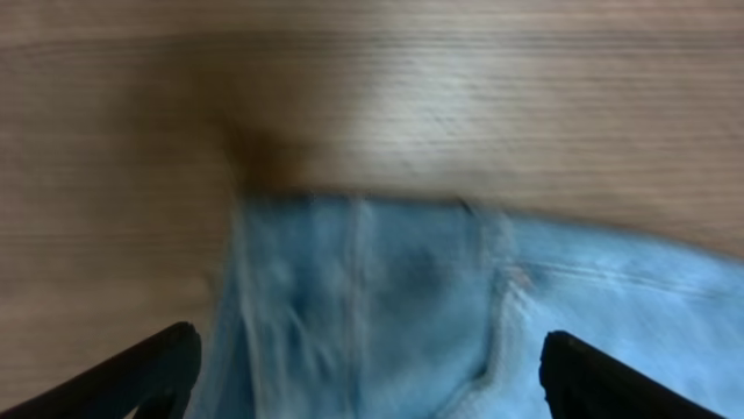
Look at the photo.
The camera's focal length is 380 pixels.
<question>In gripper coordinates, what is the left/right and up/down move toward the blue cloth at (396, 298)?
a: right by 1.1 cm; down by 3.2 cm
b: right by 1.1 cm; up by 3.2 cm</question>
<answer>a: right by 1.1 cm; down by 3.2 cm</answer>
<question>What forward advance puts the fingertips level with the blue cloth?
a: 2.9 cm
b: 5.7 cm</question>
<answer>b: 5.7 cm</answer>
